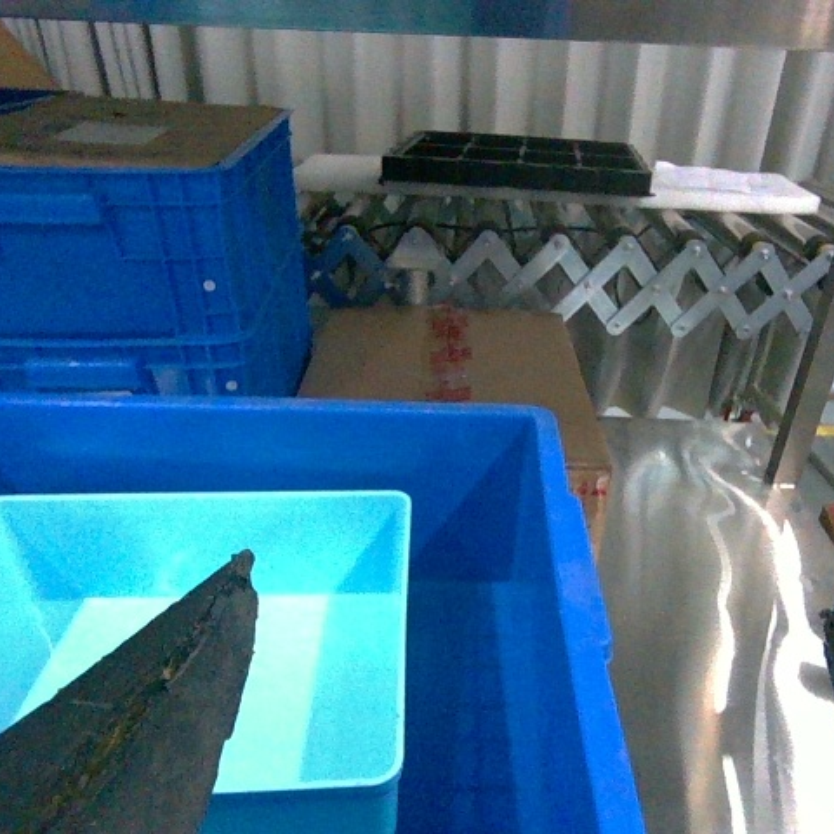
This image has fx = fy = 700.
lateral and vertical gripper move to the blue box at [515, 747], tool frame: 1 centimeter to the right, 35 centimeters down
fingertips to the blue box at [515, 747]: 41 centimeters
